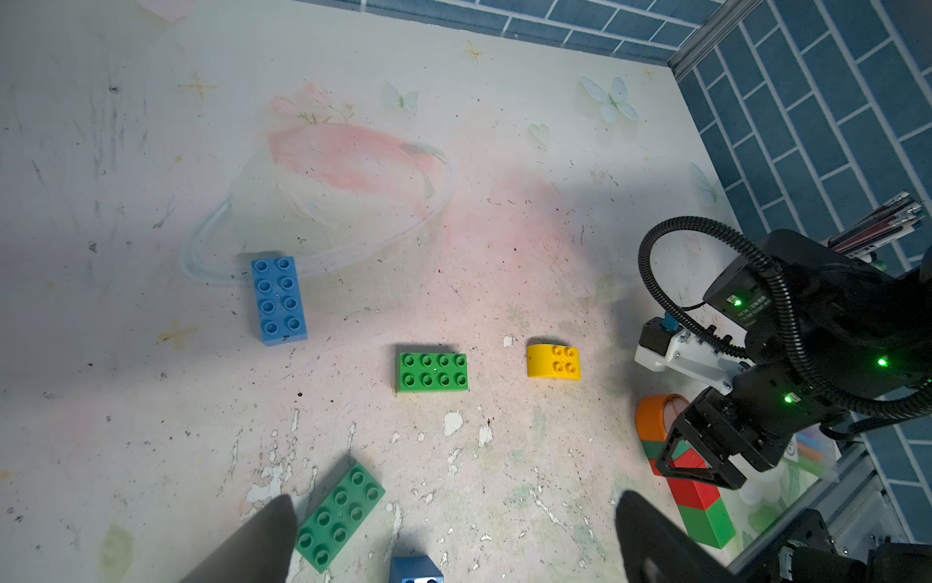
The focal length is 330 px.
| the yellow brick at pixel column 551, row 361 side-to-side offset from the jaws (centimetres; positive means left) | -9.9 |
| L/R of the blue square brick at pixel column 276, row 288 w.r.t. gripper | left |
| the yellow brick at pixel column 551, row 361 offset from fingertips along pointing direction (centimetres) | 21.9 |
| end effector advance needed to reach the blue square brick at pixel column 276, row 288 (centimetres) | 18.0 |
